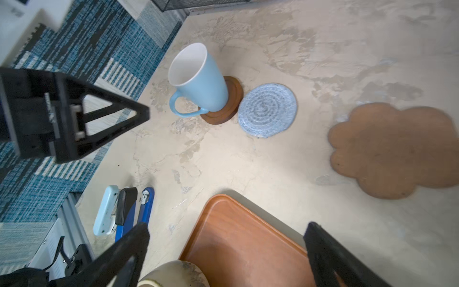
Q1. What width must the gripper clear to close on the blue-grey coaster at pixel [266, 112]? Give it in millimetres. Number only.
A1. 107

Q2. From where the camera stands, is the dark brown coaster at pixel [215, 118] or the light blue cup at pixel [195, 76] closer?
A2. light blue cup

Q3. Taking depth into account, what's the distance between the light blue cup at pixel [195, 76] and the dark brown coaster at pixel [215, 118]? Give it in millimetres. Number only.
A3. 105

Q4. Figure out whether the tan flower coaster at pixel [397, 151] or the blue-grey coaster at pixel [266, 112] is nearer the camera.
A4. tan flower coaster

